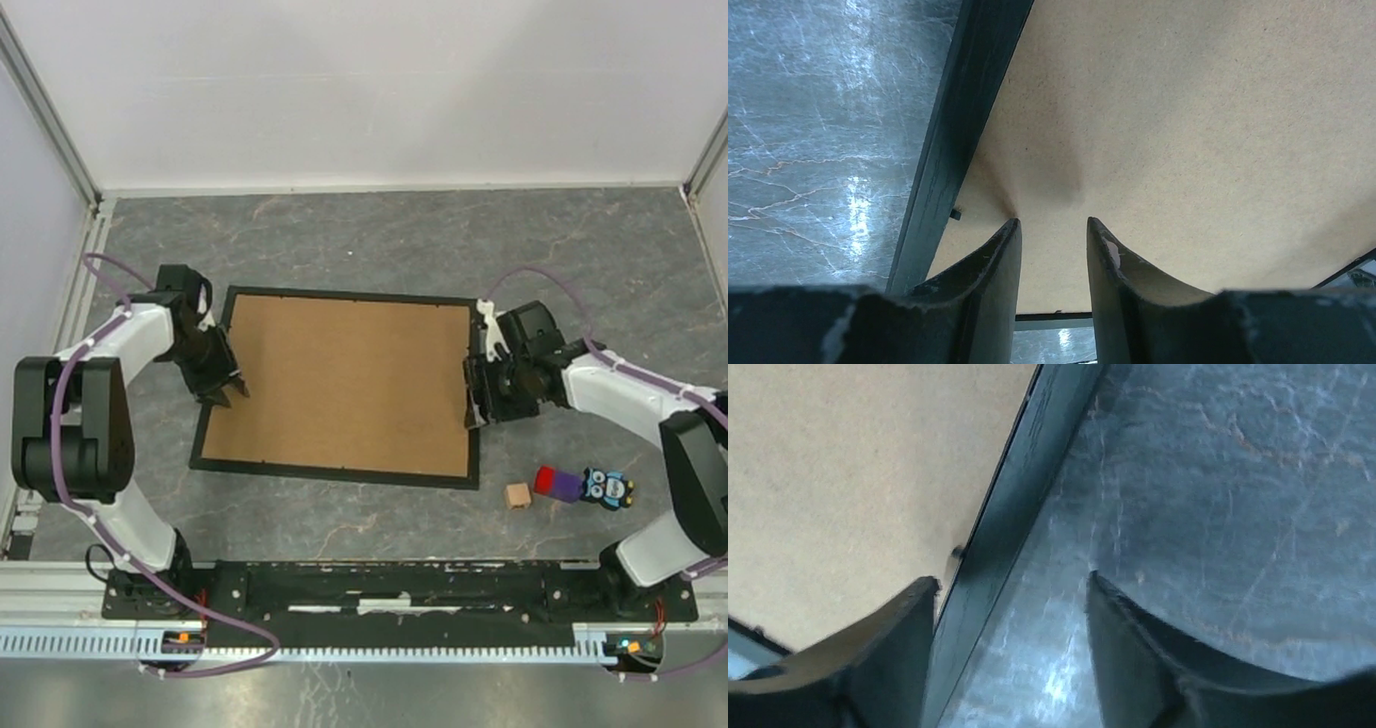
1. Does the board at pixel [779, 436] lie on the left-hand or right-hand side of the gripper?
left
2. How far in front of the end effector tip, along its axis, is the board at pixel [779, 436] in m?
0.040 m
